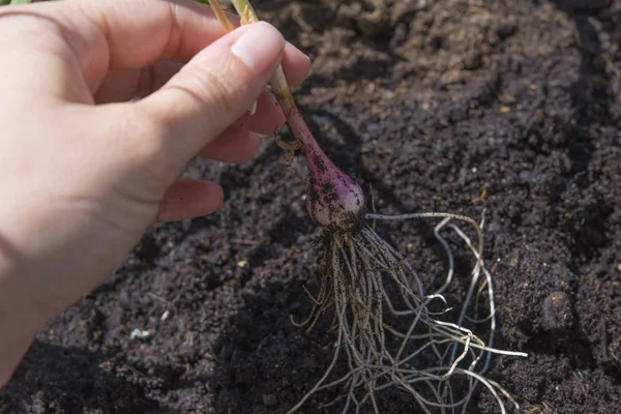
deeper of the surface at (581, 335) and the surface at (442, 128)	the surface at (442, 128)
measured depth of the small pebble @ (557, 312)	44 cm
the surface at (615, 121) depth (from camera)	52 cm
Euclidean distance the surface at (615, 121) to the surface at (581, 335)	14 cm
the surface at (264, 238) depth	48 cm
